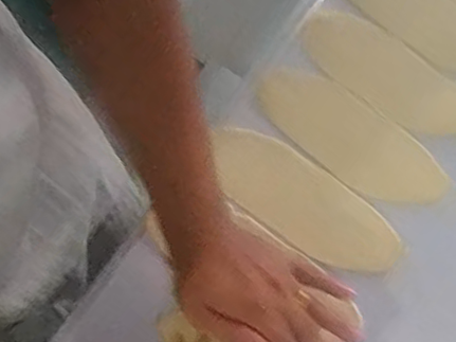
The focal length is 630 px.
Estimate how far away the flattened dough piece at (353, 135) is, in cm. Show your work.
Opposite edges: (261, 79), (439, 199)
Actual size ≈ 20.6 cm
Apparent size = sqrt((439 - 261)^2 + (199 - 79)^2) = 215 px
Depth = focal length * actual size / apparent size = 630 * 20.6 / 215 = 60.4 cm
